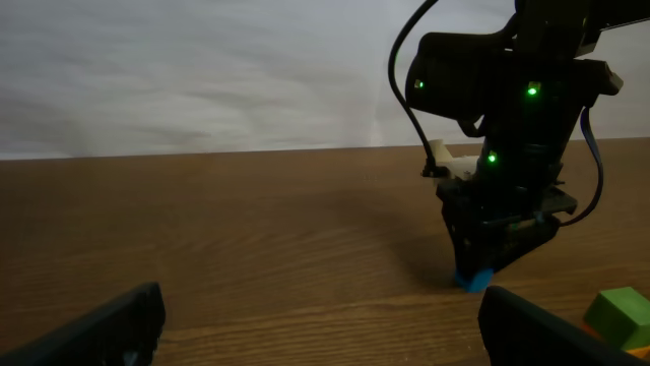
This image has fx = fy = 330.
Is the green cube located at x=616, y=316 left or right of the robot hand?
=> right
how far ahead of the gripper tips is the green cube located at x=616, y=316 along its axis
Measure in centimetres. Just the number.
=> 9.2
